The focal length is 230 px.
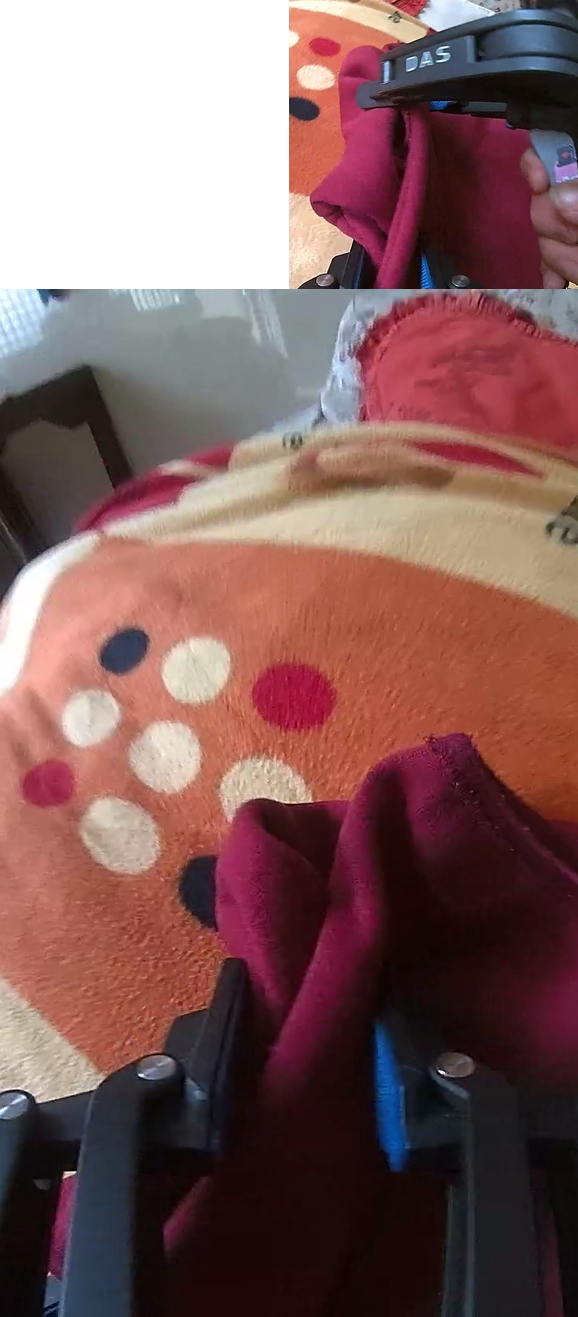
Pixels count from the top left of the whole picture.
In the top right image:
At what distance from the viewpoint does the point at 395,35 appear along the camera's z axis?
12.02 inches

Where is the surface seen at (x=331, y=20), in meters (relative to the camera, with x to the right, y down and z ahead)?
(-0.121, -0.167, 0.250)

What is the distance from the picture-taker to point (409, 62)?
77 mm

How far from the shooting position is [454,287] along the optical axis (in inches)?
2.74

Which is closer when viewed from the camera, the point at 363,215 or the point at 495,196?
the point at 363,215

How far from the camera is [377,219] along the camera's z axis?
0.320 ft

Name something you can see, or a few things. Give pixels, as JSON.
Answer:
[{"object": "maroon garment", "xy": [378, 177]}]

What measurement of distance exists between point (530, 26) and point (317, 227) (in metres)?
0.158

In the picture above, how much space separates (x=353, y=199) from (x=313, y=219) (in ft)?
0.209

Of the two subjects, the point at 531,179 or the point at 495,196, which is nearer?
the point at 531,179

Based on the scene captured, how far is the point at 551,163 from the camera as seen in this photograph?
0.088m

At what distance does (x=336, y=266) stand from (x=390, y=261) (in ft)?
0.075

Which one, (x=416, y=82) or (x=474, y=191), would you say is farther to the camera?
(x=474, y=191)

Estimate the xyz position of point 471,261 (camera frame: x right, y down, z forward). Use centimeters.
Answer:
(3.0, 8.1, 14.9)

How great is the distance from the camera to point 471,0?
2.590 feet

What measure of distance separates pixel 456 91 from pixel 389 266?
2.90 inches

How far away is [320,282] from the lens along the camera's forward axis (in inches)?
2.46

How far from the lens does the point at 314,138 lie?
0.574ft
